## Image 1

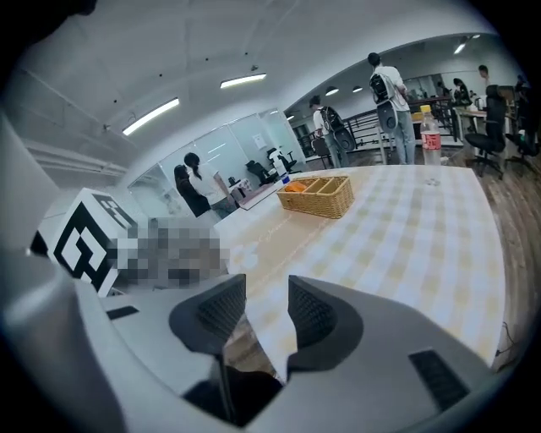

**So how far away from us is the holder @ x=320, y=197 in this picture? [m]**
0.38 m

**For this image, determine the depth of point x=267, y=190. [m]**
0.89 m

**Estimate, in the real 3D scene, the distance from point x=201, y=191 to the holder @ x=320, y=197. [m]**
1.65 m

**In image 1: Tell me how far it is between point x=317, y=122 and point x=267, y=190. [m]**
2.27 m

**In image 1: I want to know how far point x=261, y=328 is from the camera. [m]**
0.21 m

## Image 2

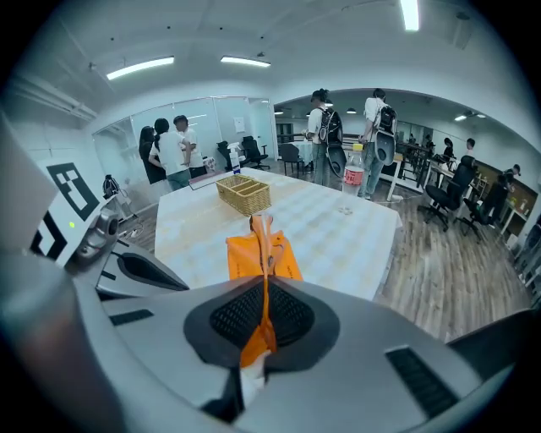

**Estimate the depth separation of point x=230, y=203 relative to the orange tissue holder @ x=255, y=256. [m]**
0.43 m

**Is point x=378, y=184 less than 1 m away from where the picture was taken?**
no

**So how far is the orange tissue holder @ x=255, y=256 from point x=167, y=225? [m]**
0.56 m

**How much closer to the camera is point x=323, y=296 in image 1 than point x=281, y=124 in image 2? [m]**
4.34 m

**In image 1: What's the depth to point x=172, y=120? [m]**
2.46 m

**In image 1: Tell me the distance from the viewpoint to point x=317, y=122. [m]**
2.12 m

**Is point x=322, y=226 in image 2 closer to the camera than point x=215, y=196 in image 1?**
yes

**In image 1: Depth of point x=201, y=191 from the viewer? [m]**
1.61 m

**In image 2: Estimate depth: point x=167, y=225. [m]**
0.48 m

